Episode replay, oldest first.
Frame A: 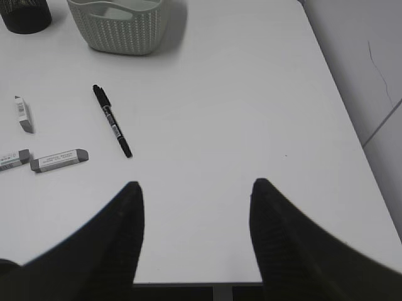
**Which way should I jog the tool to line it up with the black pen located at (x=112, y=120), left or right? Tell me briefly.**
Confirmed: left.

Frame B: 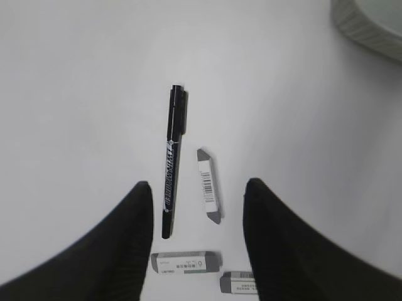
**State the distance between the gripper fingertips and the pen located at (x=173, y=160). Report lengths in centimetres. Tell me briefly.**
About 14.6cm straight-line.

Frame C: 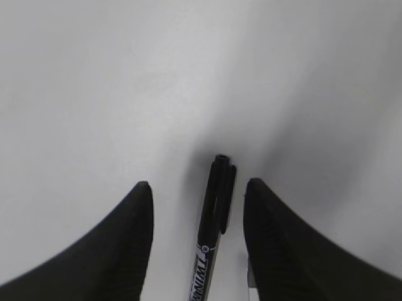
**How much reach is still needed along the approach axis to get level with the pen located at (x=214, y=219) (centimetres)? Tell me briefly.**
2.6cm forward.

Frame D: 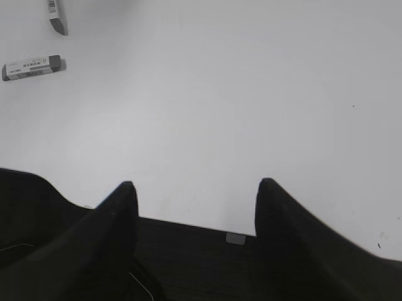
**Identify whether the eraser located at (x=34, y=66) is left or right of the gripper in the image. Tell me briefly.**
Left.

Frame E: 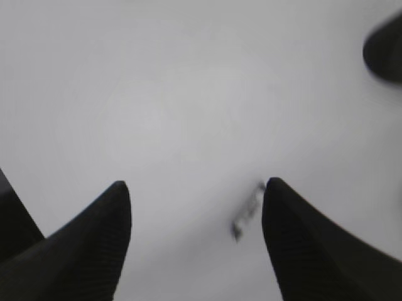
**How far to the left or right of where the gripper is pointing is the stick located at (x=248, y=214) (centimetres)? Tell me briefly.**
5.2cm to the right.

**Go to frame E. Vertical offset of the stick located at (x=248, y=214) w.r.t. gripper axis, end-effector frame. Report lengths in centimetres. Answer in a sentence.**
Jog 12.5cm down.

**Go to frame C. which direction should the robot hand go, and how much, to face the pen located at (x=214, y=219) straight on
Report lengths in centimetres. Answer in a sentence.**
Go 0.8cm to the right and 3.0cm down.

